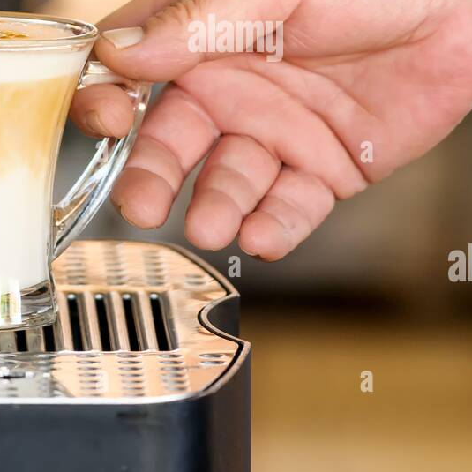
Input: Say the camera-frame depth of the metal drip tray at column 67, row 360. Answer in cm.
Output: 63.3 cm
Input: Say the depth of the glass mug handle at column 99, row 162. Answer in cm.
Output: 70.7 cm
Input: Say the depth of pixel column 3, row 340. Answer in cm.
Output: 65.2 cm
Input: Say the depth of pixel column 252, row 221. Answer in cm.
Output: 83.0 cm
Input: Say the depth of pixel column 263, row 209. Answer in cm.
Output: 84.4 cm
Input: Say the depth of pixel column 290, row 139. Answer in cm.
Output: 87.3 cm
